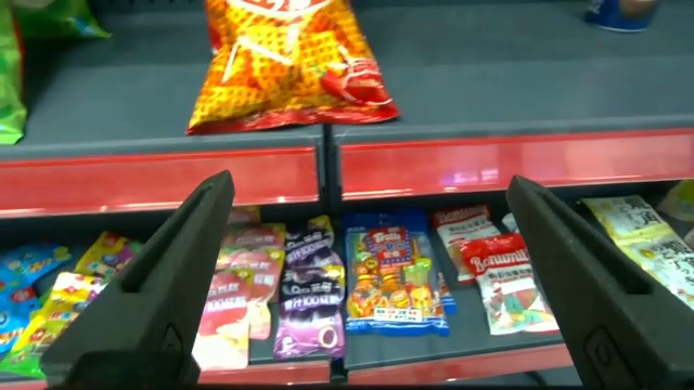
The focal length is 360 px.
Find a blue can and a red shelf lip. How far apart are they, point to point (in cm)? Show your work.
Blue can: at (634, 16), depth ≈ 38.3 cm
Red shelf lip: at (145, 182), depth ≈ 25.0 cm
Offset across the image ≈ 48.7 cm
Depth offset = 38.3 − 25.0 = 13.3 cm
Straight-line distance = √(offset across the image² + depth offset²) = √(48.7² + 13.3²) = 50.5 cm
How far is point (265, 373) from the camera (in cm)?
53.1
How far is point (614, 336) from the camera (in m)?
0.075
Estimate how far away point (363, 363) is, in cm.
52.0
